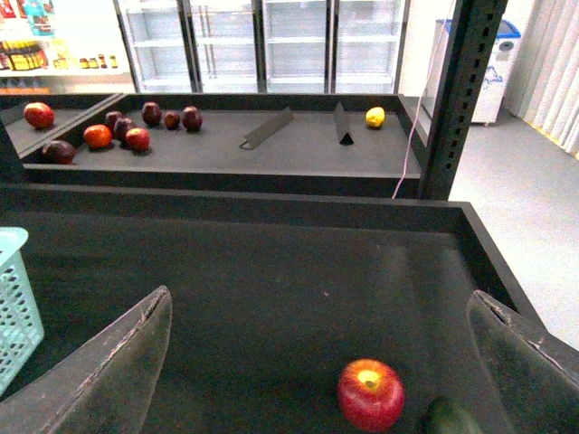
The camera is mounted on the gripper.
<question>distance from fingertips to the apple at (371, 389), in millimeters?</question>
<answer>Roughly 391mm.</answer>
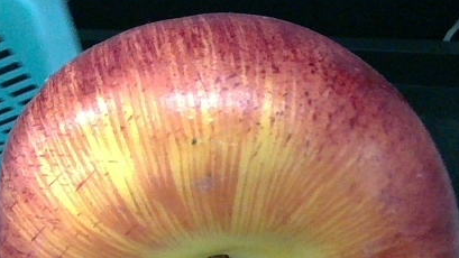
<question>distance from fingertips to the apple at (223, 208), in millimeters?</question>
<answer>Roughly 43mm.</answer>
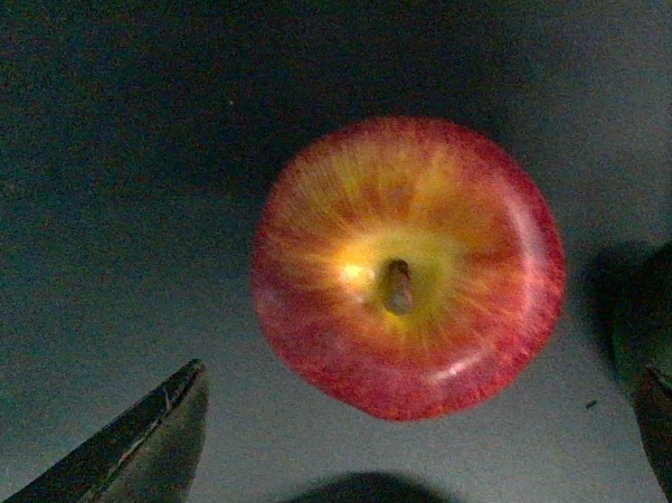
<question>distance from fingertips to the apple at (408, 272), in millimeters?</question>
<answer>Roughly 24mm.</answer>
